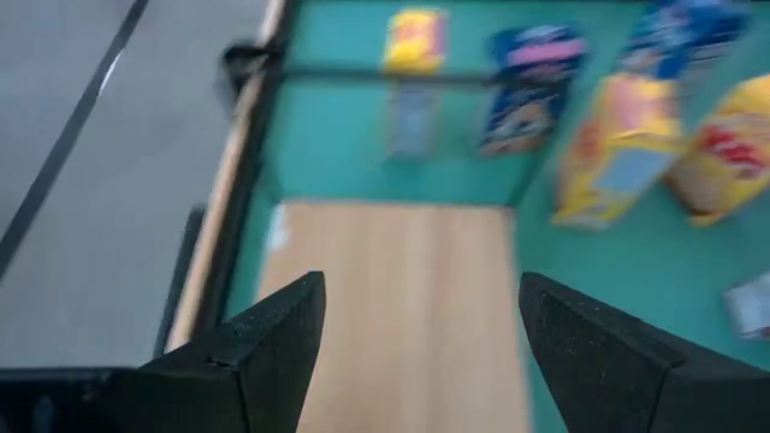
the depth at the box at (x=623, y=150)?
I'd say 276mm.
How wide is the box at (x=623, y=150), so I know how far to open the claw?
70mm
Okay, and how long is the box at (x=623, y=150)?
Around 133mm, longest side.
